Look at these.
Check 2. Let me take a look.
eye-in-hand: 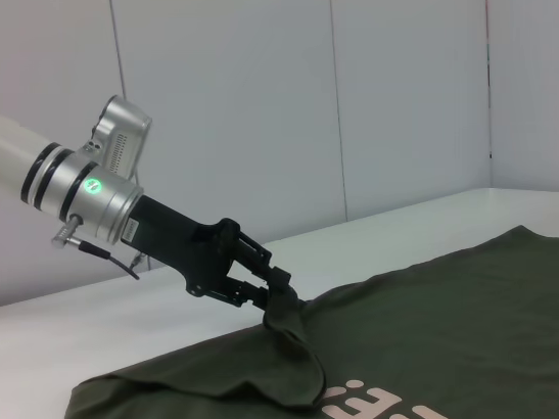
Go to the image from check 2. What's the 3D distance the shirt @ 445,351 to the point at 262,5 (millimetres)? Roughly 656 mm.
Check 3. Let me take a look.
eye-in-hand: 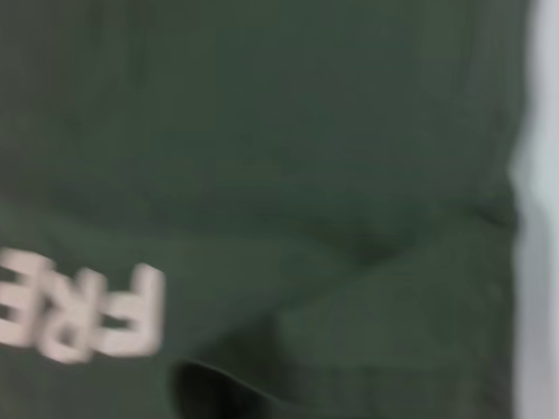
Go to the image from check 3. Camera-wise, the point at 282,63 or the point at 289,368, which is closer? Closer: the point at 289,368
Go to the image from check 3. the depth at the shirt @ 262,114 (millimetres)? 338 mm.
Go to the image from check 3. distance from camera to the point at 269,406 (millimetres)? Looks like 295 mm.
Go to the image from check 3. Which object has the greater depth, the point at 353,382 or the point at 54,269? I'd go with the point at 54,269.
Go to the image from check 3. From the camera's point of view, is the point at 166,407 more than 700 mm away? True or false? False
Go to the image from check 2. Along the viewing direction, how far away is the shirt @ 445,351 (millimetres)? I'd say 511 mm.
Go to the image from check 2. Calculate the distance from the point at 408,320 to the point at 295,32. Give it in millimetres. I'd say 586 mm.
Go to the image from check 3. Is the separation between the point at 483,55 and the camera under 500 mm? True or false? True
